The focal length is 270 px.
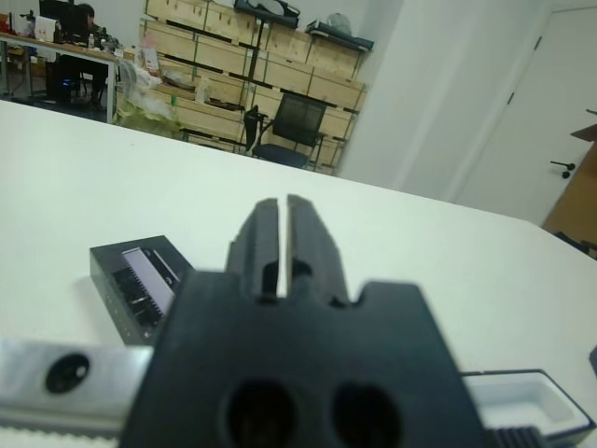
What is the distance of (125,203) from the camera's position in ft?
1.00

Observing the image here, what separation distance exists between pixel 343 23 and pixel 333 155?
4.218 ft

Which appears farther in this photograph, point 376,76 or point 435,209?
point 376,76

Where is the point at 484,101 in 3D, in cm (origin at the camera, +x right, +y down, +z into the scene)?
(189.3, -116.0, 255.2)

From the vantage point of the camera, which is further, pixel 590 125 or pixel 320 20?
pixel 320 20

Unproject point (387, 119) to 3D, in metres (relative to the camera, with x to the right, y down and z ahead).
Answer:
(1.003, -1.012, 2.621)

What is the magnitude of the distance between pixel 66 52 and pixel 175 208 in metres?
3.27

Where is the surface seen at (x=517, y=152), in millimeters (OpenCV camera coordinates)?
(2041, -631, 2363)

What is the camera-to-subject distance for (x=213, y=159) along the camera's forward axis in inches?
21.44

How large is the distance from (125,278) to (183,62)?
2.95 metres

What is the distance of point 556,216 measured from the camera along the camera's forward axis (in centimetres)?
190.1

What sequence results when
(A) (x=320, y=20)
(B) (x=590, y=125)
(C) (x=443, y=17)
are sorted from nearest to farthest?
1. (B) (x=590, y=125)
2. (C) (x=443, y=17)
3. (A) (x=320, y=20)

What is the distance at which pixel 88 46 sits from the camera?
114.24 inches

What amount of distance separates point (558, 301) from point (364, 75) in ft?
9.19

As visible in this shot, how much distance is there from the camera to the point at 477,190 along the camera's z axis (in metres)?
2.67

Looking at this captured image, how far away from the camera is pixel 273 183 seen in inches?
20.03

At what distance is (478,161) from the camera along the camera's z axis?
2742mm

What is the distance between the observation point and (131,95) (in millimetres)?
2172

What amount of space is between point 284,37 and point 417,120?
147.9cm

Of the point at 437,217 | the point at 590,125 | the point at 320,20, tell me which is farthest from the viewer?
the point at 320,20

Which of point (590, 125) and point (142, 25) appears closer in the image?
point (590, 125)

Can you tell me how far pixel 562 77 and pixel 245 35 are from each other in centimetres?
265.2

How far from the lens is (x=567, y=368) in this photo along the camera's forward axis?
25.0 centimetres
